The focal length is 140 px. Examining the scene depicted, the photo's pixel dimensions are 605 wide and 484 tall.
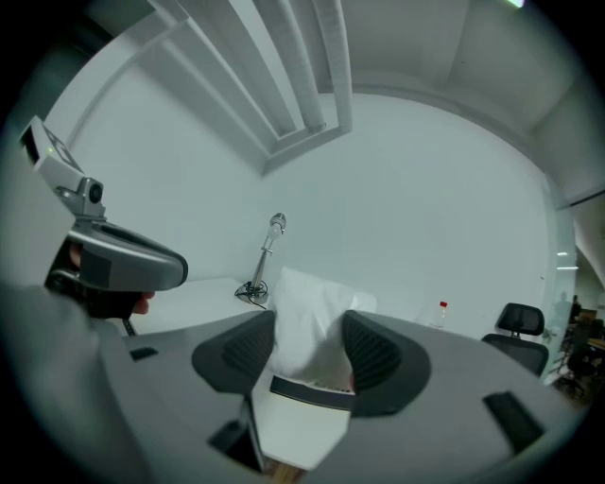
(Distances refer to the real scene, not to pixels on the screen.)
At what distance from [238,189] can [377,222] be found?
79.4 cm

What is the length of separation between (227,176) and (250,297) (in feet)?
2.09

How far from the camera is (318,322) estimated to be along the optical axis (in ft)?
0.34

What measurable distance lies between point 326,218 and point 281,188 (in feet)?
1.18

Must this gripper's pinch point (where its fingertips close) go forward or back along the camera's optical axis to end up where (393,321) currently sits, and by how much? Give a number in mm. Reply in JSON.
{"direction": "back", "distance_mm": 30}

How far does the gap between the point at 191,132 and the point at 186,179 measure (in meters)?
0.21

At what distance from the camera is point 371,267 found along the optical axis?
643 millimetres

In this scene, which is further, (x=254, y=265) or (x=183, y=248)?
(x=254, y=265)

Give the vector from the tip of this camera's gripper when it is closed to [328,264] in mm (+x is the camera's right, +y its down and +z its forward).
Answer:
(125, 69, 602)

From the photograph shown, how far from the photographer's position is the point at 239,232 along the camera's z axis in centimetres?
85.3

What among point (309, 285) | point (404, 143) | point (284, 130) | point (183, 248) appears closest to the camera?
point (309, 285)

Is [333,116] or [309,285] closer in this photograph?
[309,285]

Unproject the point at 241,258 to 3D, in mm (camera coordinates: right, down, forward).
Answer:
(-412, 119, 874)

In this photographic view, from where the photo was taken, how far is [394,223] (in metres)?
0.64

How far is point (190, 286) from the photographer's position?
515 mm

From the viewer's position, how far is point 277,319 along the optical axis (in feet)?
0.35

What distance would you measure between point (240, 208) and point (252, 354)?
87.6cm

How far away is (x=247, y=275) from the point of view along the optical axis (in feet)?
2.77

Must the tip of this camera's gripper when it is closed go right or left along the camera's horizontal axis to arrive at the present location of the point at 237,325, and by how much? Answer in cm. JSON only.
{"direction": "left", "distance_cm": 3.4}

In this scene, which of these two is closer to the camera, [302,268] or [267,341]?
[267,341]

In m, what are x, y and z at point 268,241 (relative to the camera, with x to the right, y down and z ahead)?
(-0.171, 0.007, 0.660)

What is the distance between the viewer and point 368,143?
2.422 ft

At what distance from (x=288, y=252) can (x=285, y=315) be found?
2.224 ft

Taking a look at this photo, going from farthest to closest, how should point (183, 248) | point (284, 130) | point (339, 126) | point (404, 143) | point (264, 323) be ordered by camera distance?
1. point (284, 130)
2. point (339, 126)
3. point (404, 143)
4. point (183, 248)
5. point (264, 323)

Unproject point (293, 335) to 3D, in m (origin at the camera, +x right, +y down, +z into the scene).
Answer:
(-0.009, 0.075, 0.101)

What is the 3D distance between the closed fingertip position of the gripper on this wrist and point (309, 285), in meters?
0.02

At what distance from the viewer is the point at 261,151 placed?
85.8 cm
